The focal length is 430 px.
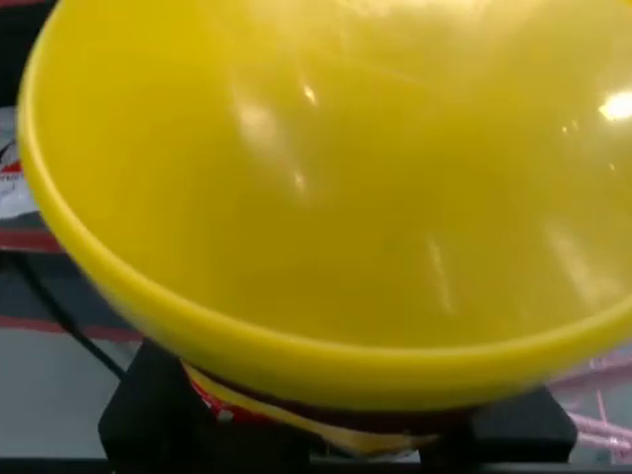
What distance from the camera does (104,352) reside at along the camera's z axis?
106.2 cm

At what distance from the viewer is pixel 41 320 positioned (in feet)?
3.37

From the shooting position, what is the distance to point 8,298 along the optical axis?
106.8 centimetres

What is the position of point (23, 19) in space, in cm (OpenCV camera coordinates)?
(-47.2, -35.3, 65.8)

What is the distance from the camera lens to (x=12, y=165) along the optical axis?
2.296 feet

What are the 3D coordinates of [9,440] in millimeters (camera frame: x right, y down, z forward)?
(-760, 507, 1010)

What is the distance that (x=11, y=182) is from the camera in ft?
2.27

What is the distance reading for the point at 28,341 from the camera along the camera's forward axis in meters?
1.10

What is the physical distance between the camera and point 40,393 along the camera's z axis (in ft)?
3.42

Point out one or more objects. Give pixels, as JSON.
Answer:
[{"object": "lid", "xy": [369, 184]}]

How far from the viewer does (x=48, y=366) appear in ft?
3.50
